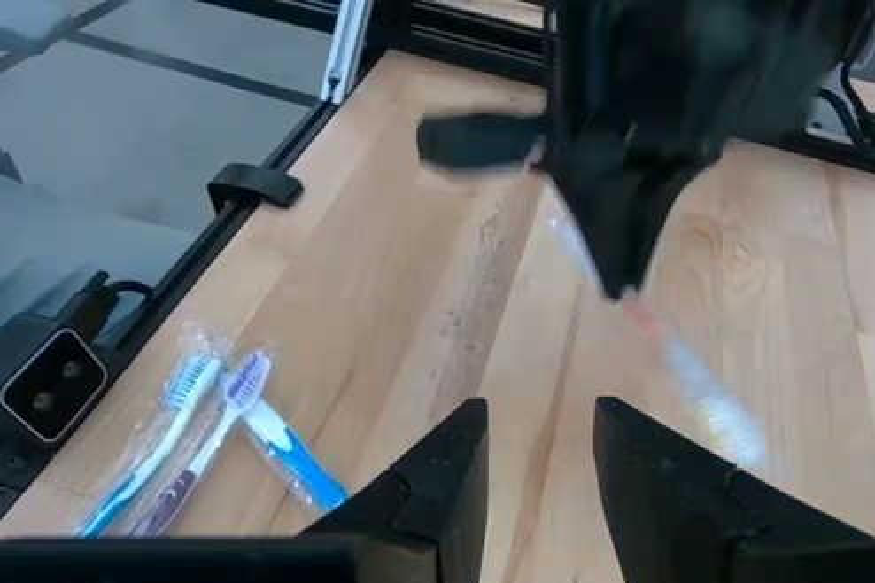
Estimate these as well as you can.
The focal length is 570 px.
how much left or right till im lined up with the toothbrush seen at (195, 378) In the left-right direction, the toothbrush seen at (195, 378) is displaced from the claw by 15.6 centimeters to the left.
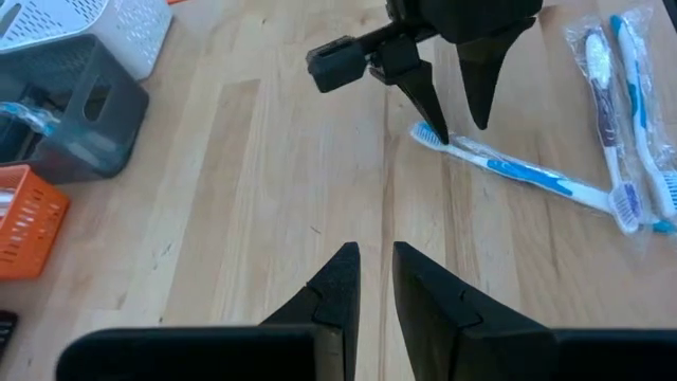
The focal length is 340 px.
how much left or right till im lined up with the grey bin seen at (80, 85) In the left-right direction, the grey bin seen at (80, 85) is displaced from the claw by 26.3 centimeters to the left.
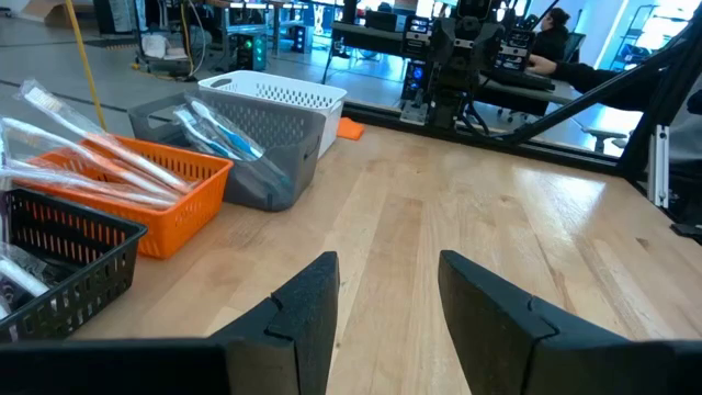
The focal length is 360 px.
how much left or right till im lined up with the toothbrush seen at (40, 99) In the left-right direction, the toothbrush seen at (40, 99) is displaced from the claw by 32.2 centimeters to the left.
